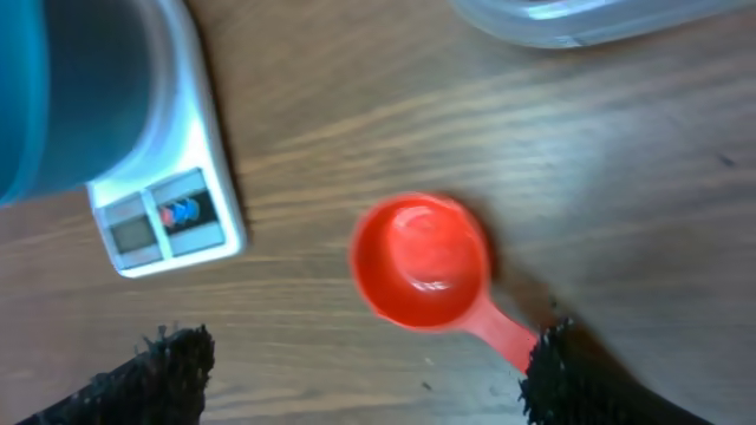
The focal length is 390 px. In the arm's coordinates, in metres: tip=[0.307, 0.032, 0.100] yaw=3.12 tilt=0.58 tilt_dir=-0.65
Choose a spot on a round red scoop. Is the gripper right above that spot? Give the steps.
Round red scoop: pixel (421, 266)
Going straight down, the gripper lands at: (467, 270)
Offset right in the picture ~ -0.024 m
Offset up in the picture ~ -0.003 m
Picture right, in the arm's axes = (cos(yaw), sin(yaw)) = (cos(3.12), sin(3.12)) = (-1.000, 0.022)
Picture up, in the arm's axes = (-sin(yaw), cos(yaw)) = (-0.022, -1.000)
Move = offset right * picture right + offset up * picture up = -0.024 * (-1.000, 0.022) + (-0.003) * (-0.022, -1.000) = (0.024, 0.002) m
Goal = tip + move = (0.307, 0.032) + (0.024, 0.002) = (0.331, 0.034) m
Distance to move = sqrt(0.024**2 + 0.002**2) = 0.024 m
Lined up (within 0.02 m)? 0.024 >= 0.02, so no
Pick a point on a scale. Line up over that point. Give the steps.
Scale: pixel (167, 213)
Going straight down, the gripper lands at: (467, 270)
Offset right in the picture ~ -0.221 m
Offset up in the picture ~ 0.013 m
Picture right, in the arm's axes = (cos(yaw), sin(yaw)) = (cos(3.12), sin(3.12)) = (-1.000, 0.022)
Picture up, in the arm's axes = (-sin(yaw), cos(yaw)) = (-0.022, -1.000)
Move = offset right * picture right + offset up * picture up = -0.221 * (-1.000, 0.022) + 0.013 * (-0.022, -1.000) = (0.221, -0.018) m
Goal = tip + move = (0.307, 0.032) + (0.221, -0.018) = (0.528, 0.014) m
Distance to move = sqrt(0.221**2 + (-0.018)**2) = 0.222 m
Lined up to begin with (within 0.02 m)? 0.222 >= 0.02, so no
